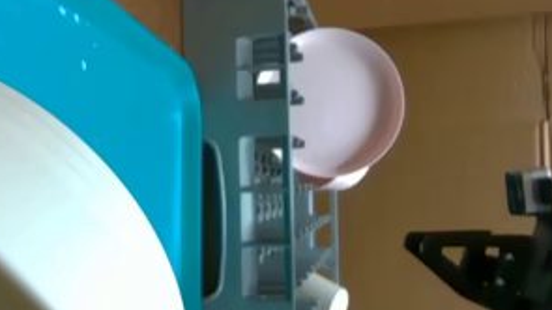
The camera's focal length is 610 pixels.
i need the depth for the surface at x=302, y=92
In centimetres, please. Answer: about 78.4 cm
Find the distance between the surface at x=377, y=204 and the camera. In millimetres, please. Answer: about 1175 mm
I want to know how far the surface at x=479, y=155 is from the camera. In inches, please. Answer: about 45.5 in
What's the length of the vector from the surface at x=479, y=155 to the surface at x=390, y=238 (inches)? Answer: about 8.5 in
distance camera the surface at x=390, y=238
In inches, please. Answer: about 45.9 in
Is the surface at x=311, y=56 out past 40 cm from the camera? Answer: yes
